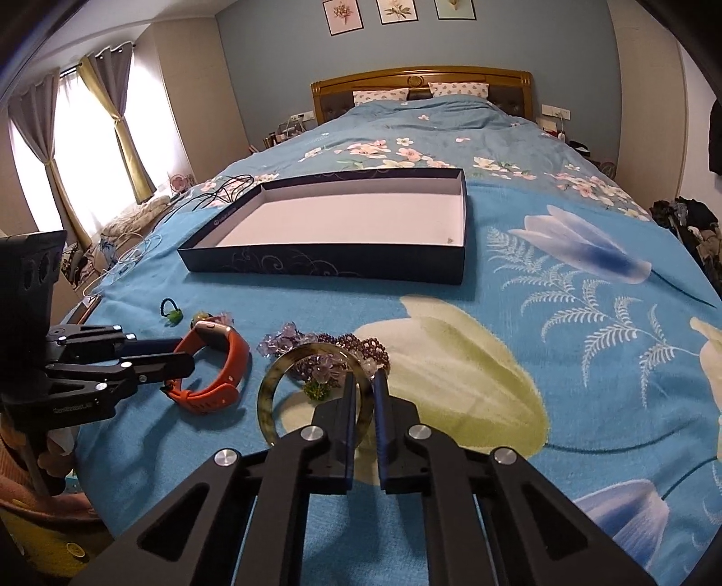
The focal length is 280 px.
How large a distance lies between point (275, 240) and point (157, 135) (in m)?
2.721

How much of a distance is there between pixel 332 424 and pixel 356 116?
6.515 ft

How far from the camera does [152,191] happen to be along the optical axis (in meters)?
1.800

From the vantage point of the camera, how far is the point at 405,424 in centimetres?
7.9

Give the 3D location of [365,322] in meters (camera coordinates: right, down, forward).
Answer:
(0.002, 0.006, 0.180)

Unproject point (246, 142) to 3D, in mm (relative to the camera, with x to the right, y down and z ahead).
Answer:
(-1257, -1844, 2410)

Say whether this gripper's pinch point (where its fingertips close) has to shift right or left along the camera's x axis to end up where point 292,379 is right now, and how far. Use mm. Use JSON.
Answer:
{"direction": "left", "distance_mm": 42}

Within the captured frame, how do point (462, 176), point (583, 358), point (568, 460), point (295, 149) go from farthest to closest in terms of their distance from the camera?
point (295, 149) > point (462, 176) > point (583, 358) > point (568, 460)

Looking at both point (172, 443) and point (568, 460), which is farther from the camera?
point (172, 443)

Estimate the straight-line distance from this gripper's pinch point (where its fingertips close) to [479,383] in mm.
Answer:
60

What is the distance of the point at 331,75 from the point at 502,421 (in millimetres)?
2669

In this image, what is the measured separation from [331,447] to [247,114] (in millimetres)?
3222

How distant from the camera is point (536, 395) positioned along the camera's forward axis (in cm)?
11.9

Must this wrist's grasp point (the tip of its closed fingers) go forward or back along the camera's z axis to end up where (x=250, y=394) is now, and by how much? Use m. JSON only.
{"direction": "forward", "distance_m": 0.023}

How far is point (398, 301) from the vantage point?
18.9 centimetres

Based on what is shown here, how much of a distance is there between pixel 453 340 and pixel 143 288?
37.1 cm

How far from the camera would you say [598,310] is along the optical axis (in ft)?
0.483

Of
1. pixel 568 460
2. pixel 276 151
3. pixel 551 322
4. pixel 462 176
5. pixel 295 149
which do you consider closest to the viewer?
pixel 568 460

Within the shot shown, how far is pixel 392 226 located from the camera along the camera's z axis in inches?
10.33

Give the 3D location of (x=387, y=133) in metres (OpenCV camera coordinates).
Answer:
(0.095, -0.680, 0.895)

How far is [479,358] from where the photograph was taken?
5.66 inches

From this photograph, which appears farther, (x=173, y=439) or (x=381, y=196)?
(x=381, y=196)

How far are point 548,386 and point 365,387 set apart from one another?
3.87 inches

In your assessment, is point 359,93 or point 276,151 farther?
point 359,93

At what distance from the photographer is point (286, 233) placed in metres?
0.293

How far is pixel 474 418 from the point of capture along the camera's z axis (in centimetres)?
11.9

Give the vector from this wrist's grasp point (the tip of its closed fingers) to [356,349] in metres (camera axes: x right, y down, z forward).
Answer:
(-0.005, -0.015, 0.031)
